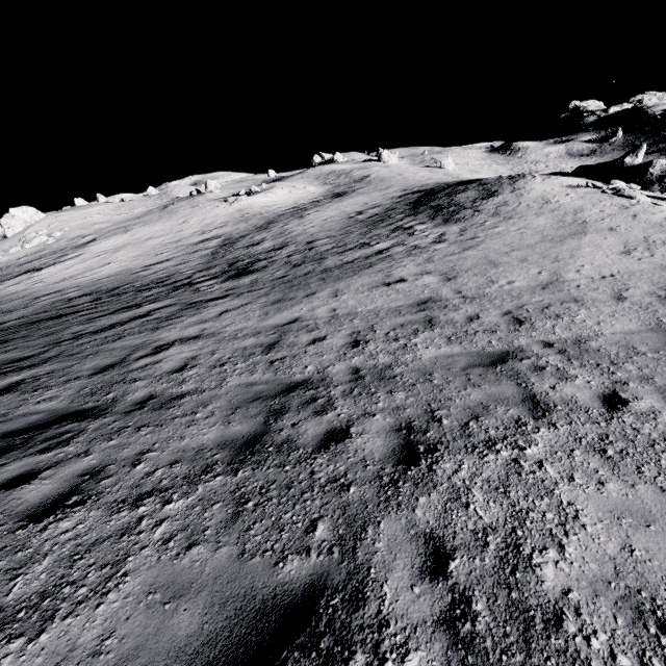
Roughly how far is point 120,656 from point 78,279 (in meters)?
28.7

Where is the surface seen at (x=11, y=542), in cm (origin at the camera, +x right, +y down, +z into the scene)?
(-318, 208, 330)

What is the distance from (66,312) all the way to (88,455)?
1456cm

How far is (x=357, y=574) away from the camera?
2.67 meters

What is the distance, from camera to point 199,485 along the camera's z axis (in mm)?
3920

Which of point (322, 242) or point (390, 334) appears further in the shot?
point (322, 242)

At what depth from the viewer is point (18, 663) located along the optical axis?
2295 millimetres

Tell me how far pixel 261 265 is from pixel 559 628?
1875 centimetres

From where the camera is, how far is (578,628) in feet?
7.38

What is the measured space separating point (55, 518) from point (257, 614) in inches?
105

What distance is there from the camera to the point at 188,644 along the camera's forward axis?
2.32 m

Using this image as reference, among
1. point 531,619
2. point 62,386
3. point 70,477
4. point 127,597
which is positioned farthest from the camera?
point 62,386

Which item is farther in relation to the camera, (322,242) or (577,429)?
(322,242)

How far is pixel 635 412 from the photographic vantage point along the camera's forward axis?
459 cm

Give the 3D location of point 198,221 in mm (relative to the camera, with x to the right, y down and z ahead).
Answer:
(-14695, -12199, 36312)

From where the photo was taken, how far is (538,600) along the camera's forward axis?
2.42m

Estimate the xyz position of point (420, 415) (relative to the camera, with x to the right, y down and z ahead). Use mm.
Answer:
(1284, 1208, 4863)

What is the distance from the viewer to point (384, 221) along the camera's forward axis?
23484 mm

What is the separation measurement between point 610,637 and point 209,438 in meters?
4.55

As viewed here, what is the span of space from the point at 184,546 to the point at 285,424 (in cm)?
215

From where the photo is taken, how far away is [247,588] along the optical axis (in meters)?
2.66

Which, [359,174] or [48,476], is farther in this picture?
[359,174]

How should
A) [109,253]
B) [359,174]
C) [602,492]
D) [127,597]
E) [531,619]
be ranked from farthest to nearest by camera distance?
[359,174], [109,253], [602,492], [127,597], [531,619]
